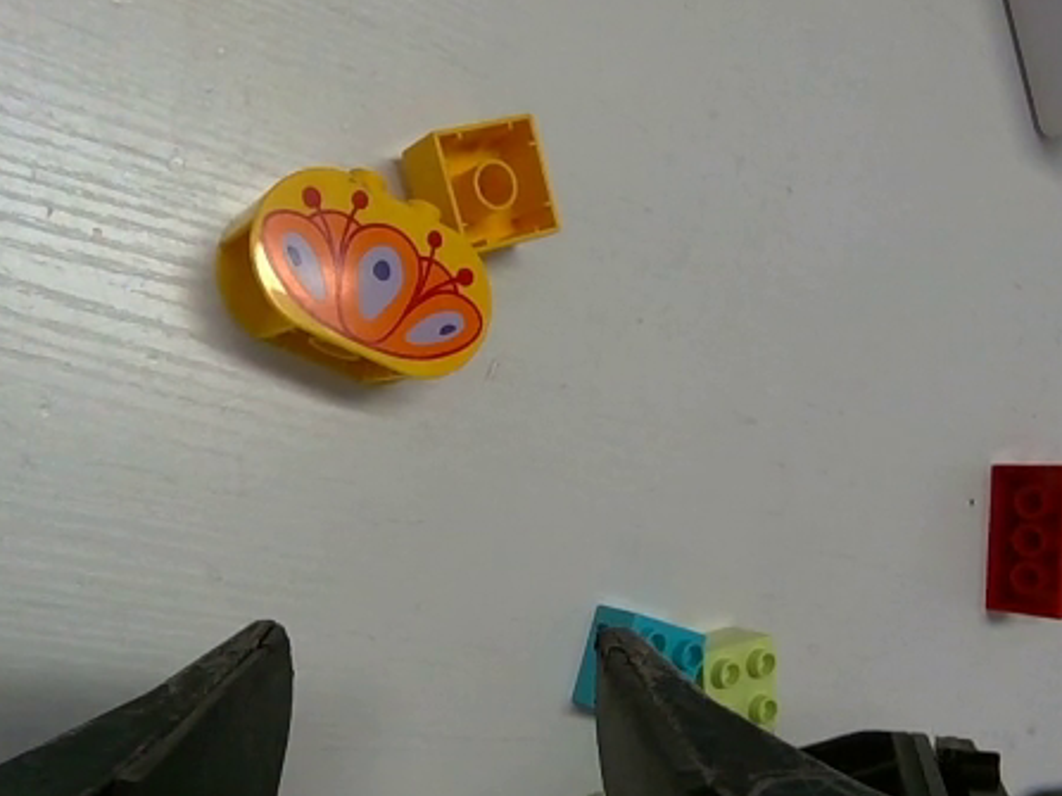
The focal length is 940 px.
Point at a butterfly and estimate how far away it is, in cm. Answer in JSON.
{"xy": [352, 272], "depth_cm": 21.7}
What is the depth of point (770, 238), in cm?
32.4
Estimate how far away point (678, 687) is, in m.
0.113
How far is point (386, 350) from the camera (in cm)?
22.3
